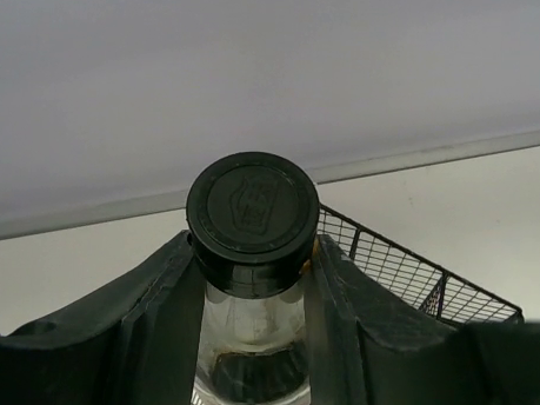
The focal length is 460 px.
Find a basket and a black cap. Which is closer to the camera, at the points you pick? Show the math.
Basket: at (435, 291), depth ≈ 37.6 cm
Black cap: at (253, 205), depth ≈ 10.6 cm
Comparison: 10.6 < 37.6
Closer to the camera: black cap
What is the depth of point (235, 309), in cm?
12.6
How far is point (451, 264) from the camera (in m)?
0.515
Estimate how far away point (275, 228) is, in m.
0.104
